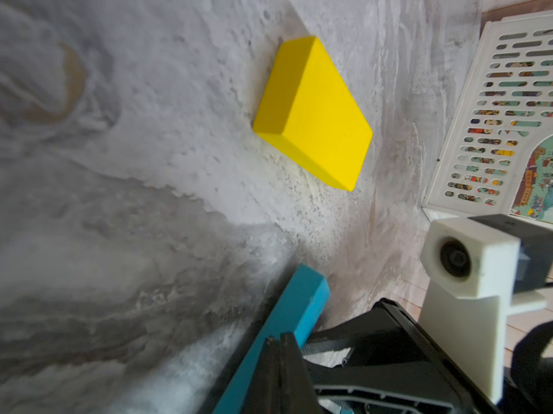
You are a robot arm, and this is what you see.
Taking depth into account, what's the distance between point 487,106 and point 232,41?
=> 38.0 cm
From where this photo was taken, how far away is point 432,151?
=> 28.7 cm
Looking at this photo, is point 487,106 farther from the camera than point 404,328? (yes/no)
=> Yes
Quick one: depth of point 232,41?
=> 6.7 cm
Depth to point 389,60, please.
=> 13.9 cm
